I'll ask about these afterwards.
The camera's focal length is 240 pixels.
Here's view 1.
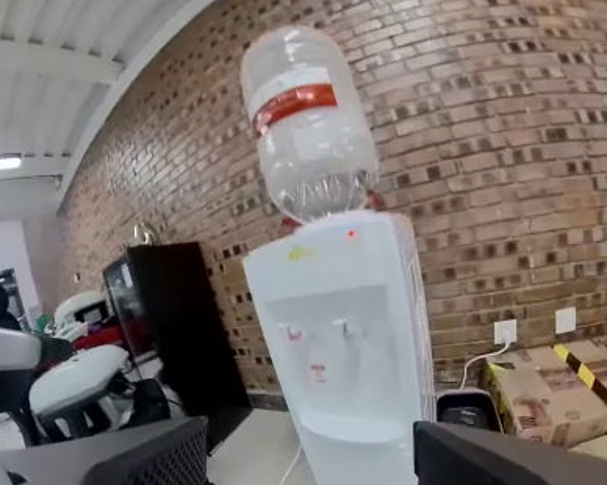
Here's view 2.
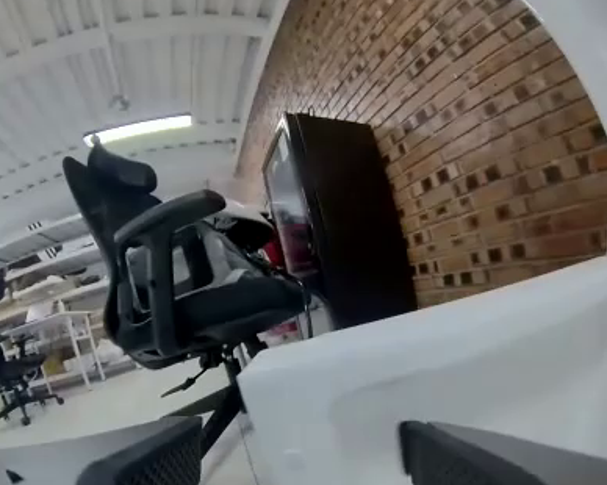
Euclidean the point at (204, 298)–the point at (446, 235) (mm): 800
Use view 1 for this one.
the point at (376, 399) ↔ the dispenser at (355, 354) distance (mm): 103
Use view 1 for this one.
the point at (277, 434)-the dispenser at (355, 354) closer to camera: dispenser at (355, 354)
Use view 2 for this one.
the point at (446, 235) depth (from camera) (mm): 780
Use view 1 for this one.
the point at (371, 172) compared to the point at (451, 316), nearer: point at (371, 172)
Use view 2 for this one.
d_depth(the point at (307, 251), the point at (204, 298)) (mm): 396
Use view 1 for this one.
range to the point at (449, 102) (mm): 738
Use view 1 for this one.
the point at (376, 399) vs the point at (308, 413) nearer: point at (376, 399)
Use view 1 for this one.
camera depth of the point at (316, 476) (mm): 428
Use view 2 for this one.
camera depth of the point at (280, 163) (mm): 956
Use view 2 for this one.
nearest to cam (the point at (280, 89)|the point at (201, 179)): point at (280, 89)
